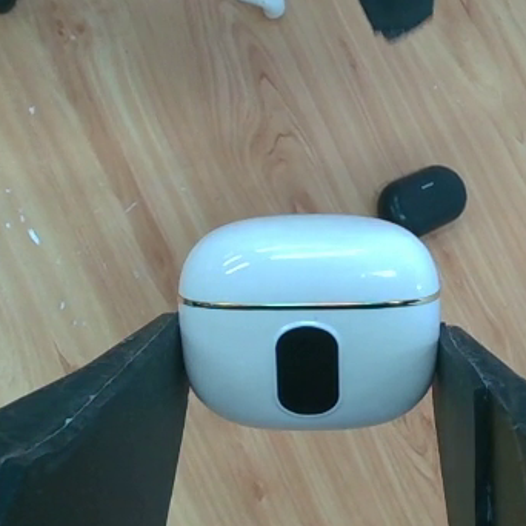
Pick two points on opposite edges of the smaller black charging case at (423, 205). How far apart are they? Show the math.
True span: about 3.9 cm
Edges: (408, 174), (435, 229)
Apparent span = sqrt((435 - 408)^2 + (229 - 174)^2) = 61 px
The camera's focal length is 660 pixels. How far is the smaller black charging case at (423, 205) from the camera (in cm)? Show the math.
Distance from the camera = focal length * true span / apparent span = 660 * 3.9 / 61 = 42.2 cm
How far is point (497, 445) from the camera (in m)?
0.09
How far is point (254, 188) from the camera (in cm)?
39.5
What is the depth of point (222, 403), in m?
0.13
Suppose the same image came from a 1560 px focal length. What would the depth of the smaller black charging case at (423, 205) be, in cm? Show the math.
Distance from the camera = focal length * true span / apparent span = 1560 * 3.9 / 61 = 99.7 cm
